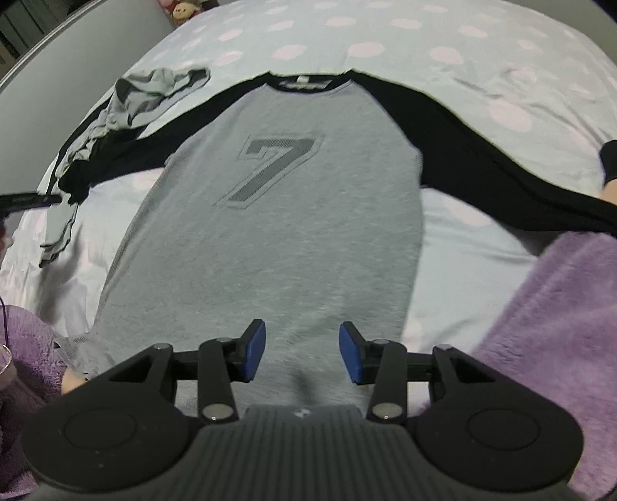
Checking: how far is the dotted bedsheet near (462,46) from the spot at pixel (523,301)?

about 490 mm

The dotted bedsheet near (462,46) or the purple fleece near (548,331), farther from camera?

the dotted bedsheet

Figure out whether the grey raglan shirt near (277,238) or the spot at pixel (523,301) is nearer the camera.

the spot at pixel (523,301)

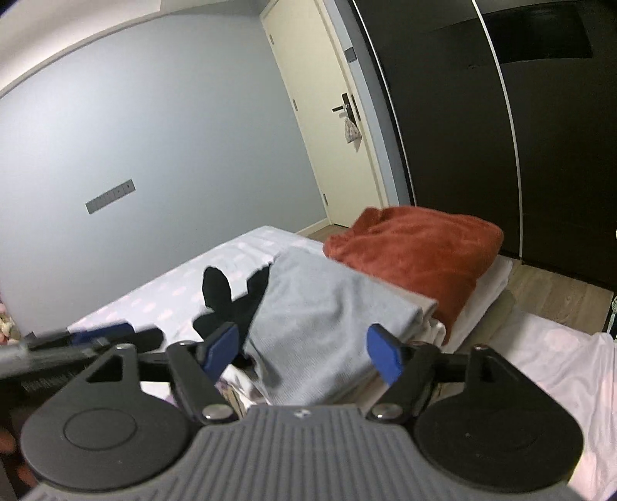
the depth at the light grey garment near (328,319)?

about 350 mm

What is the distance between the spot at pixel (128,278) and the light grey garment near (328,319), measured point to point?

about 2047 mm

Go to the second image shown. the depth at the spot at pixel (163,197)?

about 1915 mm

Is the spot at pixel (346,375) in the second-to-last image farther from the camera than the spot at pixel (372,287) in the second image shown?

no

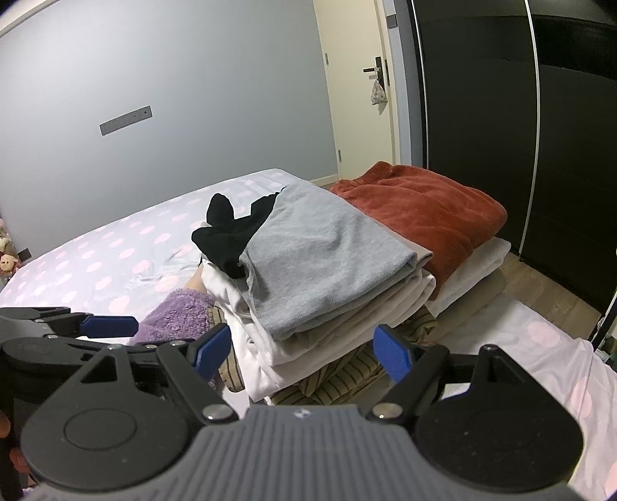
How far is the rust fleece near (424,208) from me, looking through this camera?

about 405 mm

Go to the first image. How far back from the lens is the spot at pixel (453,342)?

about 212 mm

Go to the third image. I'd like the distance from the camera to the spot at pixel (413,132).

about 1533 mm

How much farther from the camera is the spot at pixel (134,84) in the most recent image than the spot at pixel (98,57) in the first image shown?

497 mm

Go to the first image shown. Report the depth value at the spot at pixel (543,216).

about 219 mm

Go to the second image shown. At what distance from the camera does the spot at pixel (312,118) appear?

about 2010 mm

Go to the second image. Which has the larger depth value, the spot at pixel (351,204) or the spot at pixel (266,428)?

the spot at pixel (351,204)

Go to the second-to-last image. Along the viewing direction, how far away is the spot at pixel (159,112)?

about 1748 mm

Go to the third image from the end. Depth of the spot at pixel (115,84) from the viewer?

about 391 mm

